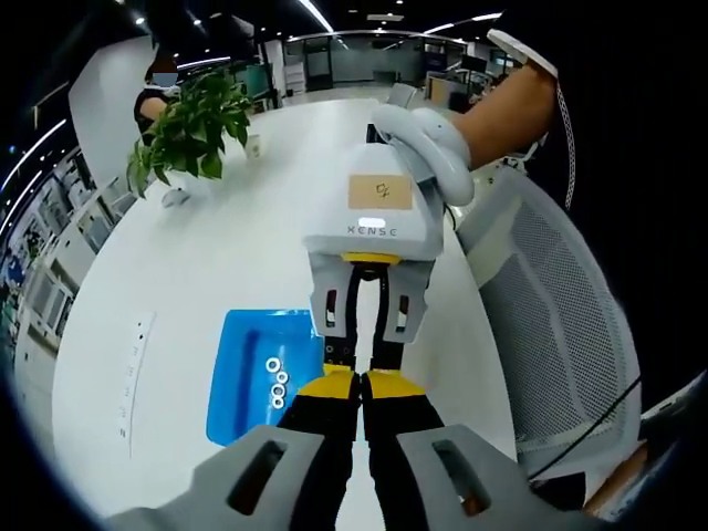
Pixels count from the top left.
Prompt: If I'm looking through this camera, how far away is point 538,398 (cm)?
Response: About 20.8 cm.

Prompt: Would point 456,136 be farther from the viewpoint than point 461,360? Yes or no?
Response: No.

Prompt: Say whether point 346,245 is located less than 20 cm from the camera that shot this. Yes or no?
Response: Yes.

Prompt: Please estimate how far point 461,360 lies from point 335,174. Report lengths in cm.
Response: About 27.1 cm.

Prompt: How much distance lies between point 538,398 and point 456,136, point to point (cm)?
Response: About 33.5 cm.

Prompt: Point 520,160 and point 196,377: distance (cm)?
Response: About 263.7 cm.

